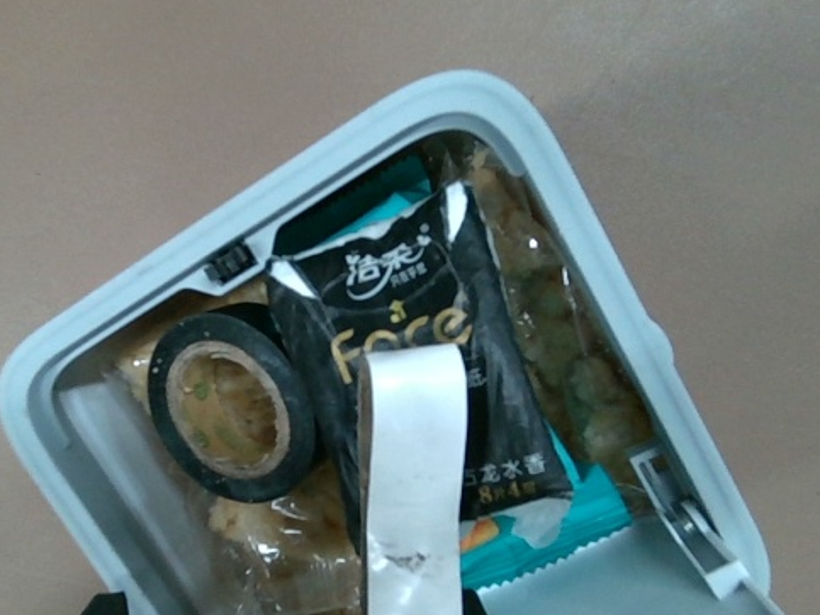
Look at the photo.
Question: Ignoring left-right and up-down, how far ahead of the fingers along the gripper's axis is the tan core at <230, 410>? Report lengths in cm. Answer in JSON.
Answer: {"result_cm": 2.3}

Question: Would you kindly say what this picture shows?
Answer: It shows a view from above of a light-coloured box holding a roll of tape and several packets.

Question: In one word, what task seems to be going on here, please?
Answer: Packing

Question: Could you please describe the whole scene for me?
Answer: An open, pale grey-blue container sits on a plain brownish surface. Inside are a black printed packet, a roll of black tape with a tan core, a teal packet and some clear-wrapped items that look like food. A white strip stands out in front of the black packet.

Question: Is the short white strip at <411, 505> less than 10 cm from the gripper's fingertips? Answer in JSON.
Answer: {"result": true}

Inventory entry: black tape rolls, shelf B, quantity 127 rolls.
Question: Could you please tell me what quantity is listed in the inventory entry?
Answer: The listed quantity is 127 rolls.

Question: Tell me the horizontal and vertical moves to align the end effector with the black printed packet at <411, 327>. Report lengths in cm. Answer in JSON. Count right and up as positive.
Answer: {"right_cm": 2.8, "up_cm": 7.2}

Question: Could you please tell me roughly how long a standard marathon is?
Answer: About 42.2 kilometres

